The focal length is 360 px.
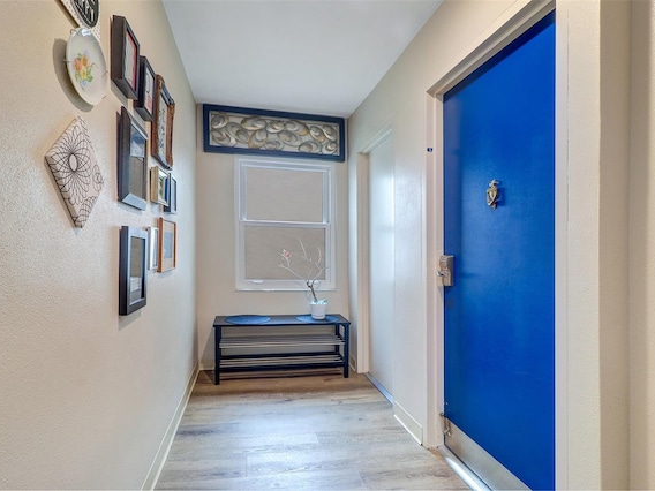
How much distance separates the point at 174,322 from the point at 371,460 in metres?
1.40

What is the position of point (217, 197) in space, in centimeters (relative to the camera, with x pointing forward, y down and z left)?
(347, -45, 104)

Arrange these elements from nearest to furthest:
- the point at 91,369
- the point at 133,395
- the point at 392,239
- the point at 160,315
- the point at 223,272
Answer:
the point at 91,369 < the point at 133,395 < the point at 160,315 < the point at 392,239 < the point at 223,272

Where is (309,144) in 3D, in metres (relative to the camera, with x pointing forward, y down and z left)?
(3.57, -0.99, 0.17)

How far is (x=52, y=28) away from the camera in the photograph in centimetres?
87

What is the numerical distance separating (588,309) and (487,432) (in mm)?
933

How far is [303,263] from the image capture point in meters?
3.64

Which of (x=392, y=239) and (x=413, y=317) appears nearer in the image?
(x=413, y=317)

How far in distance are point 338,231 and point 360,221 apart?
0.36 meters

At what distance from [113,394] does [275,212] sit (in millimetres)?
2503

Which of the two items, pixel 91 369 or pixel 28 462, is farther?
pixel 91 369

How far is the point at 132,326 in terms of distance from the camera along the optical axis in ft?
4.72

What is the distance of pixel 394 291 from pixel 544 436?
127 cm

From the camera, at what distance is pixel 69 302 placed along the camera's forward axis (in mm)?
957

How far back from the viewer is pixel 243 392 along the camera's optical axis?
289 centimetres

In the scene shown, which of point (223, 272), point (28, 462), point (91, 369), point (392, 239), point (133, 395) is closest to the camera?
point (28, 462)

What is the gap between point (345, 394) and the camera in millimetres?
2844

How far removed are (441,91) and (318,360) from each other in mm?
2467

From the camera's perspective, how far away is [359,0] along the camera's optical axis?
6.28ft

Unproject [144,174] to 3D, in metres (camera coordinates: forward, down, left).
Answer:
(1.59, -0.31, 0.79)

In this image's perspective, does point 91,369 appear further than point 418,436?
No

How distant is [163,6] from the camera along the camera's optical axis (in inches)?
78.0

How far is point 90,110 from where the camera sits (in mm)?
1075
